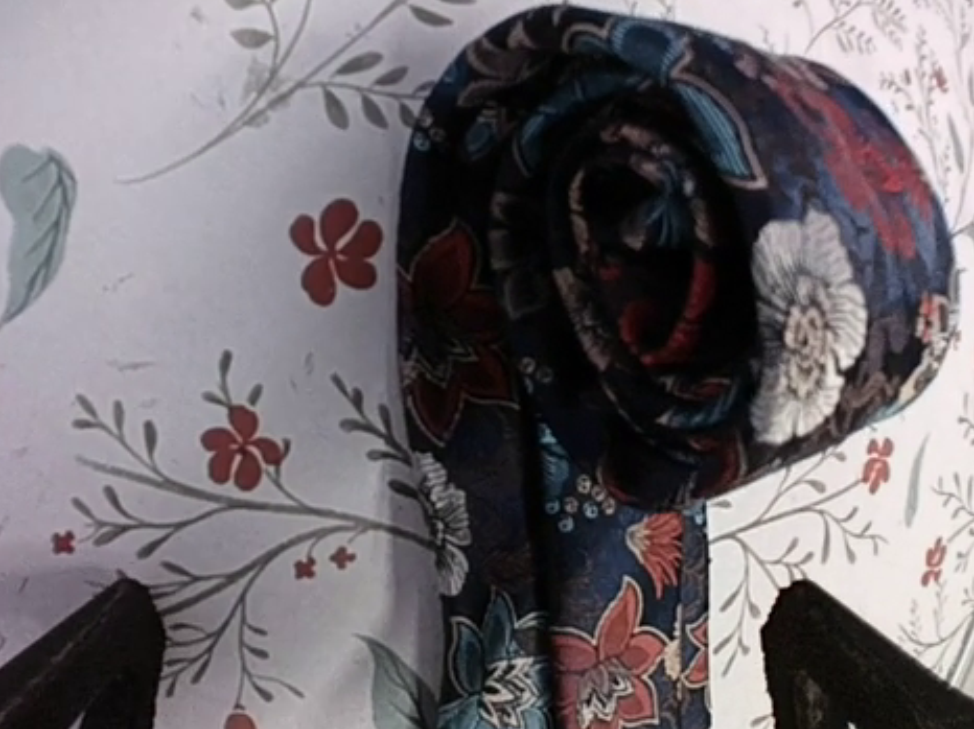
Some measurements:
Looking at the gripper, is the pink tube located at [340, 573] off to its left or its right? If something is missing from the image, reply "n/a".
n/a
Find the roll. Give the pixel, then the depth in cm. If something is missing from the image, reply "n/a".
[699, 260], 8 cm
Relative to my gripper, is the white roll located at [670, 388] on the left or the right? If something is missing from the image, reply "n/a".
n/a
